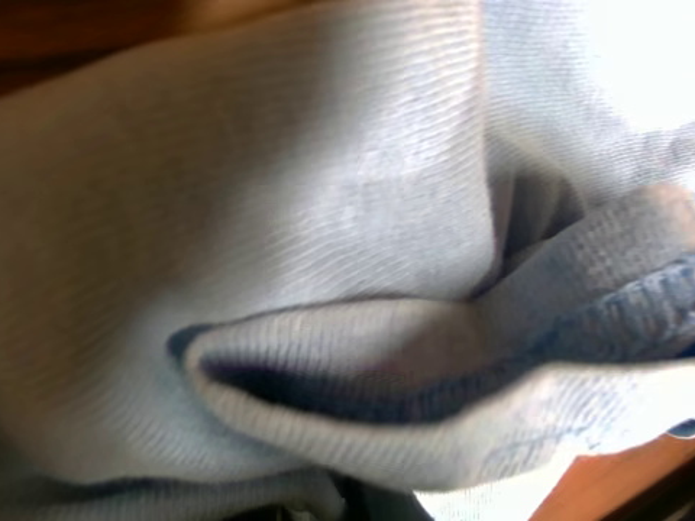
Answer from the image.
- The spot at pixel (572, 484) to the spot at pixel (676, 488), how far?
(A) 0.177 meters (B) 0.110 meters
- A
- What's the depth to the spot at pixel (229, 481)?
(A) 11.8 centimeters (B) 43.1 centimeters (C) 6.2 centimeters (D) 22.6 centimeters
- C
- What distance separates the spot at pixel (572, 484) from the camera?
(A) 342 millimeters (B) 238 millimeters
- B
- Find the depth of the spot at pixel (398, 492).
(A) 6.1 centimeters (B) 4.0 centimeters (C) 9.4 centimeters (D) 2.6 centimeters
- A
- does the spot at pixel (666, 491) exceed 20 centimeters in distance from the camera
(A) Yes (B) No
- A
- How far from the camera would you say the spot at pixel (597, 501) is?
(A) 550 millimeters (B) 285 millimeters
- B
